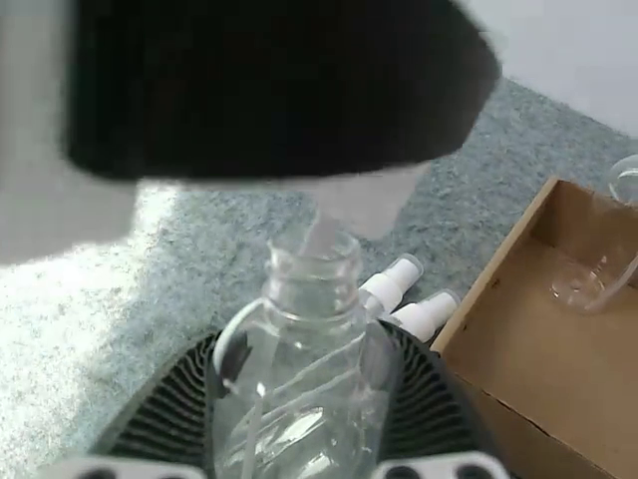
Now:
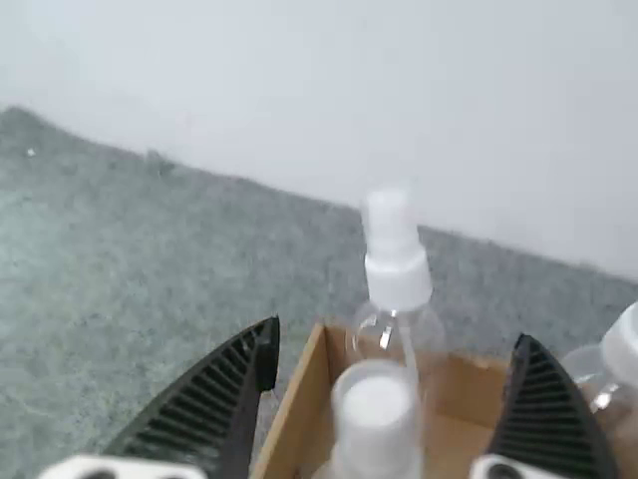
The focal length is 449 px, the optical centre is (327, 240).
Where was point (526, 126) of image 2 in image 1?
out of view
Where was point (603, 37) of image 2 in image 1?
out of view
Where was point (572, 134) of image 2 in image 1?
out of view
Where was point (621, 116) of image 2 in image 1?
out of view
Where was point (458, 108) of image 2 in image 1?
out of view
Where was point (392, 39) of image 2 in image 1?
out of view
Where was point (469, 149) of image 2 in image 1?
out of view
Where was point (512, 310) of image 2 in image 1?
out of view
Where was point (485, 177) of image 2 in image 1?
out of view
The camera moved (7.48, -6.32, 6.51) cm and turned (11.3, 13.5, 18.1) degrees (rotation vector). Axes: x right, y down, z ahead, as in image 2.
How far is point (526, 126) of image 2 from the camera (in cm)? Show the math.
Match in image 1: out of view, so can't triangulate
Depth by eye ≈ 37.5 cm
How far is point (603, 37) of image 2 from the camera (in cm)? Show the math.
Match in image 1: out of view, so can't triangulate
Depth by eye ≈ 31.3 cm
